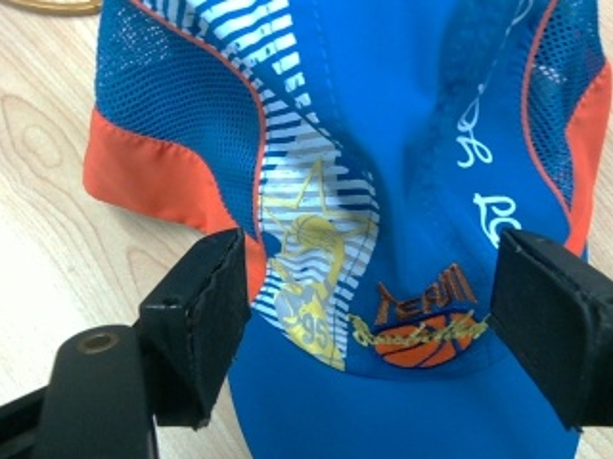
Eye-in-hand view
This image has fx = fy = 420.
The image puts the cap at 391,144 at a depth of 3.3 in.
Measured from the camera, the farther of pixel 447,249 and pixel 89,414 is pixel 447,249.
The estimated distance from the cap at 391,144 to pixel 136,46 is 3.4 in.
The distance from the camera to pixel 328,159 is 4.3 in.
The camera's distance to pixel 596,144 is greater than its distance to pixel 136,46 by 1.2 in.
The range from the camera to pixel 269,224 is 5.0 in.
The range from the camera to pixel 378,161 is 3.3 in.
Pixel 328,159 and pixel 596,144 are 4.7 in apart.
